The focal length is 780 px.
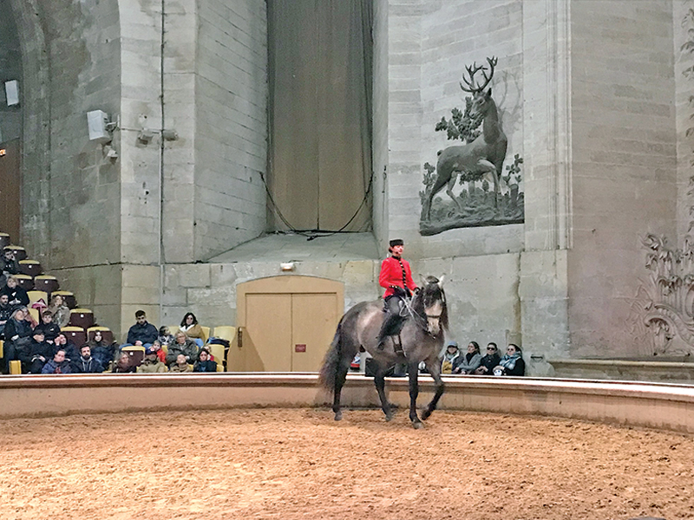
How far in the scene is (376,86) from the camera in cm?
1639

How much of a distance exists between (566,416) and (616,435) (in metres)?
0.96

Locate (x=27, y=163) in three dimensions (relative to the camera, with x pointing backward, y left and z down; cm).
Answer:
(-1709, 702, -212)

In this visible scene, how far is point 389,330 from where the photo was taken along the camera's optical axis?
25.4ft

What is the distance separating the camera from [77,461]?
609 cm

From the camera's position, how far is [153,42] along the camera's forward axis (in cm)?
1538

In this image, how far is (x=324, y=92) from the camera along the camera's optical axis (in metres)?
17.5

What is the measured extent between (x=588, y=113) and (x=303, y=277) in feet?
19.4

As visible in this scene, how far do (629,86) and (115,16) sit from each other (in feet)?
31.7

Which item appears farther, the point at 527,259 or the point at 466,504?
the point at 527,259

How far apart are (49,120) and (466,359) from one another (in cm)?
1046

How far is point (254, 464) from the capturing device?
5.93 metres

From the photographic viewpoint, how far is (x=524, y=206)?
12766 millimetres

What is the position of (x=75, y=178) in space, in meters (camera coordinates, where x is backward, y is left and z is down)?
(-15.99, 5.59, -1.67)

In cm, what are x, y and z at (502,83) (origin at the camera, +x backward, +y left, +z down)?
(-1316, -263, -298)

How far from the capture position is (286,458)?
6195 millimetres

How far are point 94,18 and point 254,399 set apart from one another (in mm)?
10092

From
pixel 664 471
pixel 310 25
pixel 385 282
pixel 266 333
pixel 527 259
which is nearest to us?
pixel 664 471

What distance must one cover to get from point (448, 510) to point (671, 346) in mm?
9074

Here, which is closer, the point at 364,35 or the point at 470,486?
the point at 470,486

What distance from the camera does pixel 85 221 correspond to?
51.5 feet

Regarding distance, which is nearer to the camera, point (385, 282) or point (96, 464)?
point (96, 464)

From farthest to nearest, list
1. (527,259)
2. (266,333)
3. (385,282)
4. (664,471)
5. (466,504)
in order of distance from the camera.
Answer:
(266,333) → (527,259) → (385,282) → (664,471) → (466,504)
